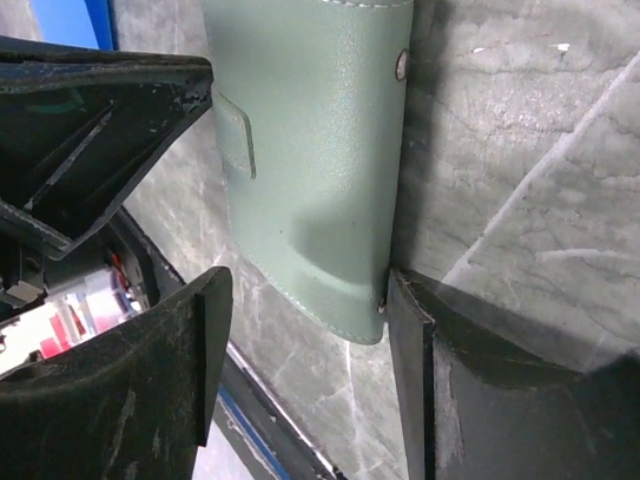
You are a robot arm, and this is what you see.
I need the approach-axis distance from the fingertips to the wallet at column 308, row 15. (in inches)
0.9
